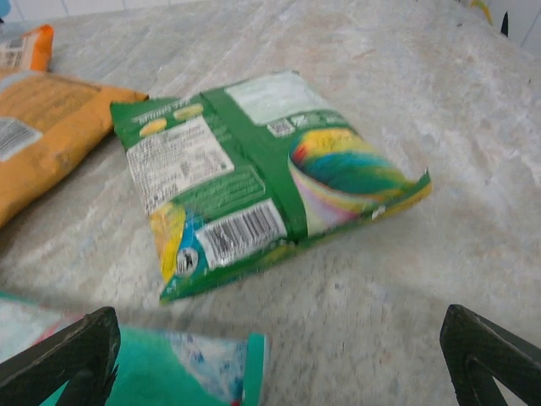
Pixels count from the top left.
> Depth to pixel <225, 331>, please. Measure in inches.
5.3 inches
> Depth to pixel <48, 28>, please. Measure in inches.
12.7 inches
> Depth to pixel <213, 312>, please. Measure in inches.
5.6 inches
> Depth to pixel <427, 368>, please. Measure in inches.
4.8 inches
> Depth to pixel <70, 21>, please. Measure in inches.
16.2 inches
